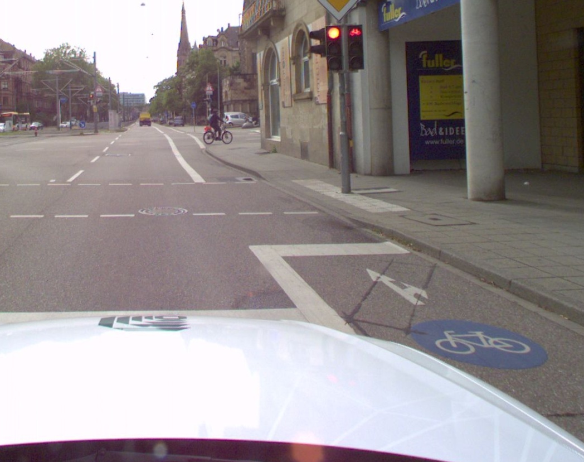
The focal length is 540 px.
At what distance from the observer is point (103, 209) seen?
8279 millimetres

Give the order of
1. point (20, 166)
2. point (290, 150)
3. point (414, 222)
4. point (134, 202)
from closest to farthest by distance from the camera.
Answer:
1. point (414, 222)
2. point (134, 202)
3. point (20, 166)
4. point (290, 150)

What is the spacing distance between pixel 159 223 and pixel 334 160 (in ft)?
24.6

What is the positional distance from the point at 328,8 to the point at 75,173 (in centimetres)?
789

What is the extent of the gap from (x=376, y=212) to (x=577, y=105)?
6.66m

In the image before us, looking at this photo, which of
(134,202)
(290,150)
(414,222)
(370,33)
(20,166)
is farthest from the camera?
(290,150)

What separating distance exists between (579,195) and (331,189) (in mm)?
3730

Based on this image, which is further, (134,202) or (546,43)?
(546,43)

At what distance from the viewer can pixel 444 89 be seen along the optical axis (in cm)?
1330

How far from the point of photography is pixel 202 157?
20.8m

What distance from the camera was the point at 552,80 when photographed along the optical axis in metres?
13.4

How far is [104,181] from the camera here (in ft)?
39.6

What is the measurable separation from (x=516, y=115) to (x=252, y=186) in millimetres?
6327

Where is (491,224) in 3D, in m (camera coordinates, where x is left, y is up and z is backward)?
(-2.25, 0.15, -7.54)

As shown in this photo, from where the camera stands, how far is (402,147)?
43.5 feet

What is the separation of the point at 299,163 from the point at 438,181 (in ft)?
14.1

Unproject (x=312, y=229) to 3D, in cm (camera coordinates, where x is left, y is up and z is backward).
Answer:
(-20, 3, -736)

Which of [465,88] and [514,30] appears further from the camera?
[514,30]

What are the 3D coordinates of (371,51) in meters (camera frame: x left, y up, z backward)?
(-1.73, 3.95, -12.57)

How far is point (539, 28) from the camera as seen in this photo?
1341 centimetres

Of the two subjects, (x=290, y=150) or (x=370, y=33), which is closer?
(x=370, y=33)

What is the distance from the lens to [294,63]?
16750 millimetres

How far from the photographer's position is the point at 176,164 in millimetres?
17506
